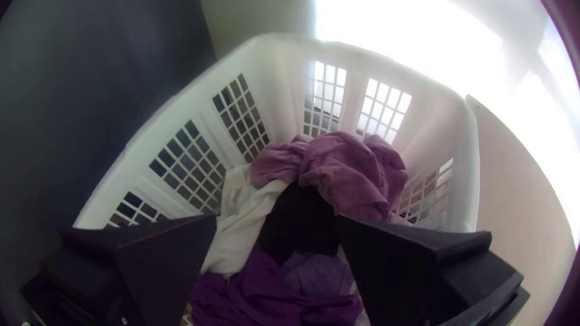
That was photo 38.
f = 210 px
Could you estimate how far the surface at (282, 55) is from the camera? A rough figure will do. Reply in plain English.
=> About 14 inches from the camera.
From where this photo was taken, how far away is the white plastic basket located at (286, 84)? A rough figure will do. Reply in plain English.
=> It's 16 inches away.
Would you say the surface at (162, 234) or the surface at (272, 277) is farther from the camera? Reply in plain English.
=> The surface at (272, 277) is the farther one.
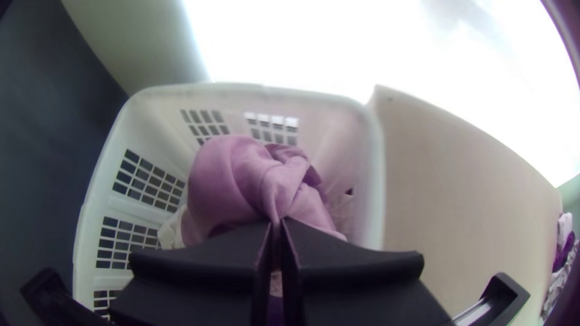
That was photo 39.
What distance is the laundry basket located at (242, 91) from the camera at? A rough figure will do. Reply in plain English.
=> Maybe 10 inches.
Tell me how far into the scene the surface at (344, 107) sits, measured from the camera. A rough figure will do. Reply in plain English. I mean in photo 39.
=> I'd estimate 10 inches.
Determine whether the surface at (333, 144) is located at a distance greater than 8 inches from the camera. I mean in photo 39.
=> Yes
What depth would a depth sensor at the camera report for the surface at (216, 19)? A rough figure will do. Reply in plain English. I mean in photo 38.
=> Looks like 26 inches.
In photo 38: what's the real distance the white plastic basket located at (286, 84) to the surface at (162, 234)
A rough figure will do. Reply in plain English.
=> 15 inches
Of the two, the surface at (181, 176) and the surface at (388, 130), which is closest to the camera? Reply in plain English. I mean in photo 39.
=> That would be the surface at (388, 130).
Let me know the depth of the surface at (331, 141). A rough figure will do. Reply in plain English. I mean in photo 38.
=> It's about 14 inches away.
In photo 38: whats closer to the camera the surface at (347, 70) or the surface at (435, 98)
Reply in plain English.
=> The surface at (435, 98), it seems.
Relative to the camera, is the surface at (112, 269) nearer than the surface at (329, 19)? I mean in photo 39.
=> Yes
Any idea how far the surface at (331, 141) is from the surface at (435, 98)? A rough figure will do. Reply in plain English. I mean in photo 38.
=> It's about 8 inches.
